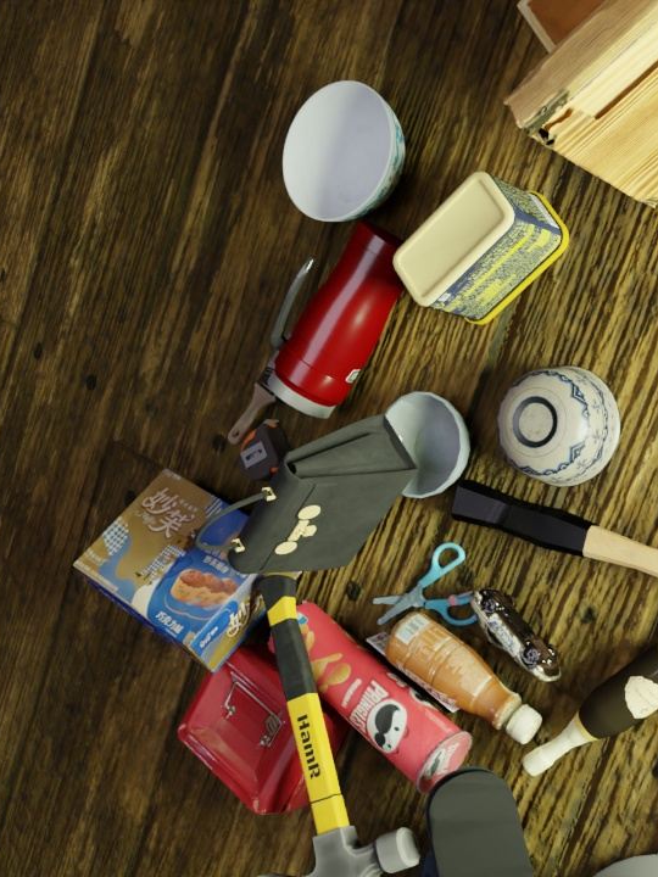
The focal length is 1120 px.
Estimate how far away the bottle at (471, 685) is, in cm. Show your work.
Endpoints: (393, 626), (535, 735)
Actual span ~ 17.3 cm
Span in pixels = sqrt((535 - 393)**2 + (735 - 626)**2) = 179 px
Distance from the camera = focal length * actual span / span in pixels = 1120 * 17.3 / 179 = 108.2 cm
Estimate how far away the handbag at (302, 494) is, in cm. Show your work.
Endpoints: (386, 418), (235, 570)
Actual span ~ 21.0 cm
Span in pixels = sqrt((386 - 235)**2 + (570 - 418)**2) = 214 px
Distance from the camera = focal length * actual span / span in pixels = 1120 * 21.0 / 214 = 109.9 cm
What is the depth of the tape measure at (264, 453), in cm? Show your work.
Endpoints: (279, 423), (246, 476)
Actual span ~ 7.0 cm
Span in pixels = sqrt((279 - 246)**2 + (476 - 423)**2) = 62 px
Distance from the camera = focal length * actual span / span in pixels = 1120 * 7.0 / 62 = 126.5 cm
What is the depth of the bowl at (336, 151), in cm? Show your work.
Endpoints: (344, 80), (344, 222)
Actual span ~ 14.9 cm
Span in pixels = 222 - 80 = 142 px
Distance from the camera = focal length * actual span / span in pixels = 1120 * 14.9 / 142 = 117.5 cm
